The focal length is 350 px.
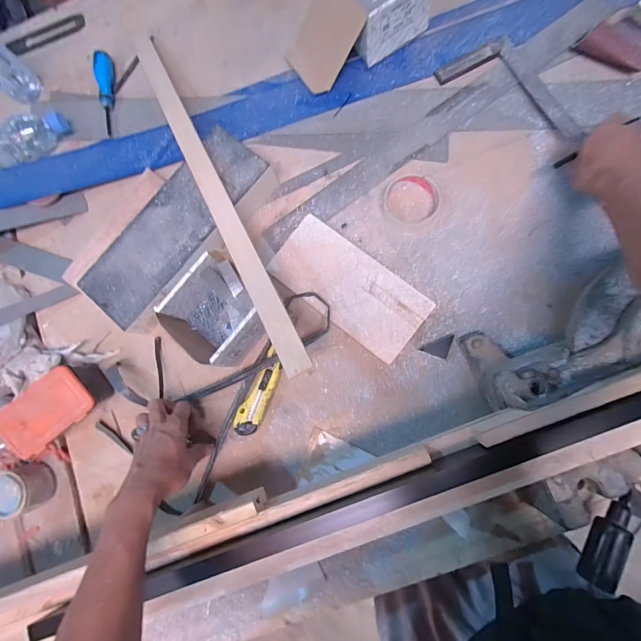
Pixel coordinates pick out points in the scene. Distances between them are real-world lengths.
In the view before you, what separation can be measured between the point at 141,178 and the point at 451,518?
732 mm

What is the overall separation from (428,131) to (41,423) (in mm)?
758

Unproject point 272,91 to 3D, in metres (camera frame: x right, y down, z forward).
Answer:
(-0.086, -0.407, 0.620)

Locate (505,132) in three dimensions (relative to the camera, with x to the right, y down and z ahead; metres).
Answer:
(0.302, -0.306, 0.567)

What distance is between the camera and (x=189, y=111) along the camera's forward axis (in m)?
0.622

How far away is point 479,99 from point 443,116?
0.065 metres

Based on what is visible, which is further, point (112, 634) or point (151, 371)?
point (151, 371)

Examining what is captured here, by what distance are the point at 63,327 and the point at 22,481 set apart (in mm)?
246

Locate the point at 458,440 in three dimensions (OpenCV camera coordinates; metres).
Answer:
(0.168, 0.146, 0.423)

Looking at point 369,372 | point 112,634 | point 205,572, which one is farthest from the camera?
point 369,372

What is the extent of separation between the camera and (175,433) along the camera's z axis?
17.52 inches

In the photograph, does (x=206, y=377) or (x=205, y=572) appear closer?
(x=205, y=572)

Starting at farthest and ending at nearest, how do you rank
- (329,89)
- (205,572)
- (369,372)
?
(329,89), (369,372), (205,572)

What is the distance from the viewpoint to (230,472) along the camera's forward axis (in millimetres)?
538

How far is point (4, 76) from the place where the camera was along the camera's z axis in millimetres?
625

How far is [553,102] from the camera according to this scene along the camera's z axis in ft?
1.795

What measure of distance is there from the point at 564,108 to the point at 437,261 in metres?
0.320

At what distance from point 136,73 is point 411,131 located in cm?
51.3

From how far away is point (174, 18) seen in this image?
25.97 inches

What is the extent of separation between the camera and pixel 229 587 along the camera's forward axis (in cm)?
43.2

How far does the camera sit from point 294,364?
1.407ft

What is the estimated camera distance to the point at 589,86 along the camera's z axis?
54.9 cm

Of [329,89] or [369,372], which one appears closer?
[369,372]
